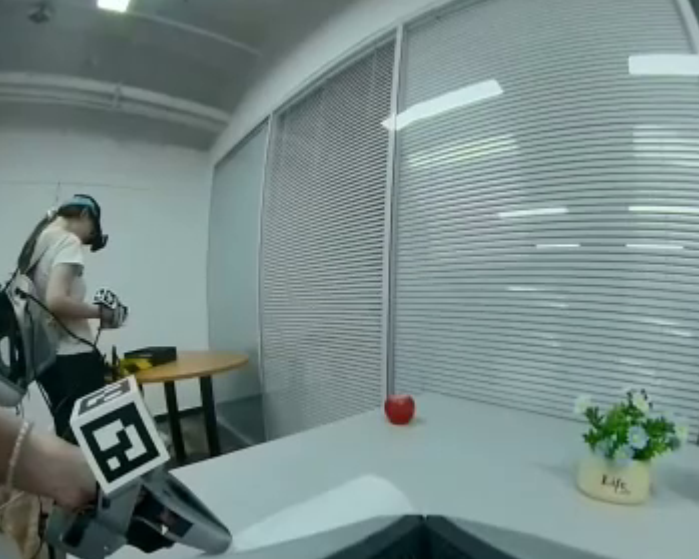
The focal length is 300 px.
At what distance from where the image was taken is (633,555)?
0.154m

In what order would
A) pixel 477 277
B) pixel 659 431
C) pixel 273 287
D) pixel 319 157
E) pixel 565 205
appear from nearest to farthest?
1. pixel 659 431
2. pixel 565 205
3. pixel 477 277
4. pixel 319 157
5. pixel 273 287

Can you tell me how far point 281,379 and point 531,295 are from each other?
1515 millimetres

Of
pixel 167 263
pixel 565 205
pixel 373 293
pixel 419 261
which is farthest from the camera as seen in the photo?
pixel 167 263

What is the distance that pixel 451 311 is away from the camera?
101.6cm

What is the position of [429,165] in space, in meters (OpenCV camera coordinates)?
(0.291, -0.452, 1.165)

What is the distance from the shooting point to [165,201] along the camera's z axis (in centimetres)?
285.1

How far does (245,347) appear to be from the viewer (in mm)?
2203

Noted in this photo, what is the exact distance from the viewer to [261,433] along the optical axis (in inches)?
79.63

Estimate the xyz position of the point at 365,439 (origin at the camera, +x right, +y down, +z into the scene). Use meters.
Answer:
(0.024, 0.354, 0.616)

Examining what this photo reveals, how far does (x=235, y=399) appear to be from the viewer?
2358 millimetres

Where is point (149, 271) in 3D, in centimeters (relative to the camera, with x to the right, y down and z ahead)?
(-180.9, -14.7, 269.1)

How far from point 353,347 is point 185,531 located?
1.159m

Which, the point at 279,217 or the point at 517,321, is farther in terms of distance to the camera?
the point at 279,217

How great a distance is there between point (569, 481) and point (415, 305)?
83.3 centimetres

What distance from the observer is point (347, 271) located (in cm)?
143.3

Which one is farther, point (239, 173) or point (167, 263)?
point (167, 263)

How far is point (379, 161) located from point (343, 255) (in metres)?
0.449

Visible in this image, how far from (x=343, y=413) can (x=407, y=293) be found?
2.235 feet

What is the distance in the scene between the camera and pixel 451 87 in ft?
3.726

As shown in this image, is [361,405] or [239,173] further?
[239,173]

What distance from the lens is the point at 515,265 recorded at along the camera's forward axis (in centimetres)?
86.4

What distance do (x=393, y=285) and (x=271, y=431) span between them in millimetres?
1406
